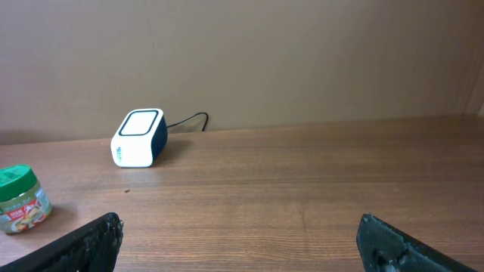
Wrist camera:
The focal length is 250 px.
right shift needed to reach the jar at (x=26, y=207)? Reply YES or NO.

NO

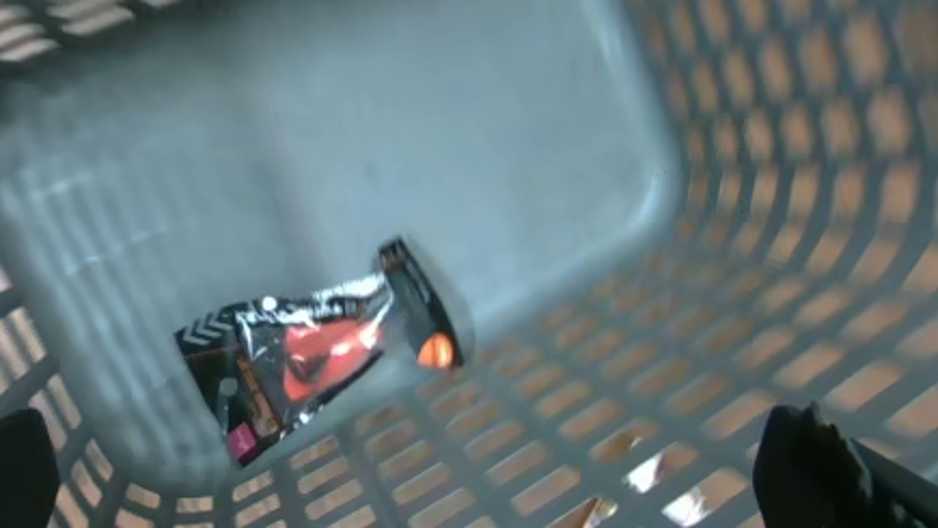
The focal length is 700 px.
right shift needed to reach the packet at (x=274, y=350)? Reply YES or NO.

NO

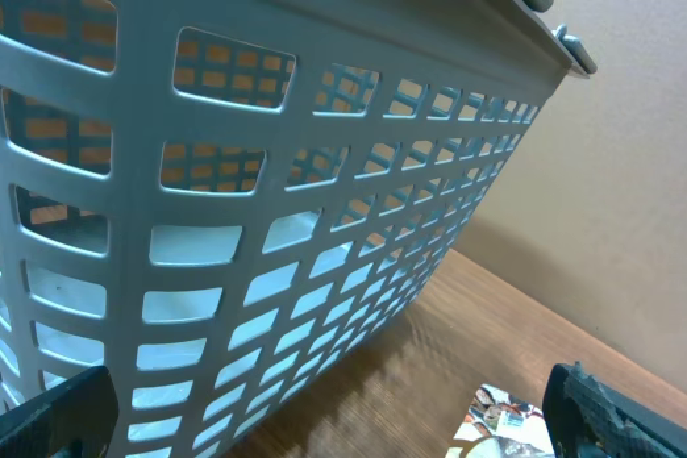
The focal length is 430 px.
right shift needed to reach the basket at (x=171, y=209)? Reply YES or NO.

NO

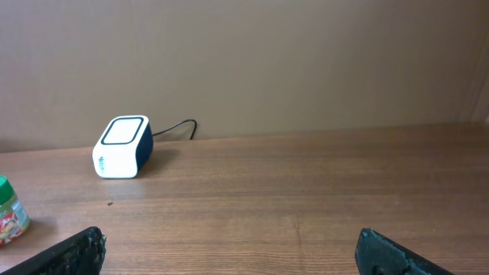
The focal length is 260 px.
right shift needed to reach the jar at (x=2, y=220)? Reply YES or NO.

NO

